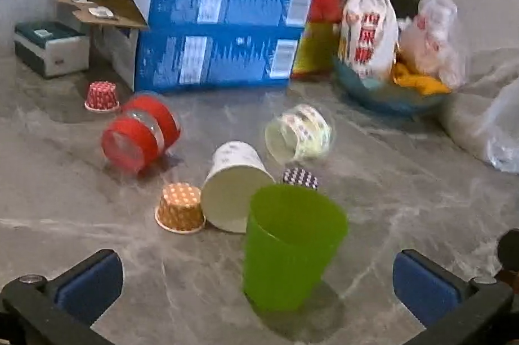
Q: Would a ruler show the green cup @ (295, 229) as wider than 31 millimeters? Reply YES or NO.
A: YES.
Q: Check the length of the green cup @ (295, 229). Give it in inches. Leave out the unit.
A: 3.8
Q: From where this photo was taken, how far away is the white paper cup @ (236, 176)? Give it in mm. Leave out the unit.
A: 367
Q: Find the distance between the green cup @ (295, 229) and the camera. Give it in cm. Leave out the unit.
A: 32.4
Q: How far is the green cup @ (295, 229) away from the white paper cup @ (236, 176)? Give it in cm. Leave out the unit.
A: 7.5
